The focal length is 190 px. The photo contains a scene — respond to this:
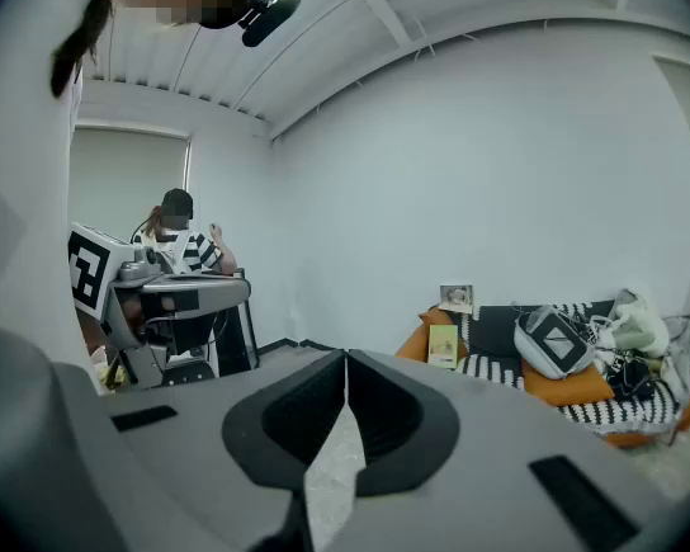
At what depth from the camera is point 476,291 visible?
111.8 centimetres

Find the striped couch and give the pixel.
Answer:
[596,405]

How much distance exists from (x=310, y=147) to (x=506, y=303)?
2.362 meters

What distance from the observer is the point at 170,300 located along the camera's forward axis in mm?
138

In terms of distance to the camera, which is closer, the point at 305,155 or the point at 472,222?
the point at 472,222

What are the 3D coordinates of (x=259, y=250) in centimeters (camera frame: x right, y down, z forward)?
(-104.7, -30.2, 221.0)

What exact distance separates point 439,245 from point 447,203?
29.2cm

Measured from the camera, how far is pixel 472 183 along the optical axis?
1026mm

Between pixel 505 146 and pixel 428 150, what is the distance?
0.532m

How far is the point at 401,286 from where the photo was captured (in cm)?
146.2

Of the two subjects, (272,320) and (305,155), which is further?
(272,320)

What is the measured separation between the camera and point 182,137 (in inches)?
56.58

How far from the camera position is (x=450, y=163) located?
1.083 metres

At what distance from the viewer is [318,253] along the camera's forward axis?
2.010 meters

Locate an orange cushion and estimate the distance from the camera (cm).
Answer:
(420, 338), 109.1 cm

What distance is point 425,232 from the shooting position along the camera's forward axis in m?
1.287

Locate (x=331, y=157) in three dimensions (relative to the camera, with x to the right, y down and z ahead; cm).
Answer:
(-13.4, -119.0, 173.0)

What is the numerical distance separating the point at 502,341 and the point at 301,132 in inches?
110.99

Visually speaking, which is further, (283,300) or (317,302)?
(283,300)
